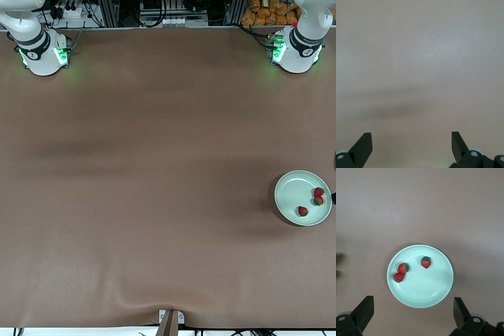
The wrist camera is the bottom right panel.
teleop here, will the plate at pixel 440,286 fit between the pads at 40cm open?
yes
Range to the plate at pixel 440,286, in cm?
43
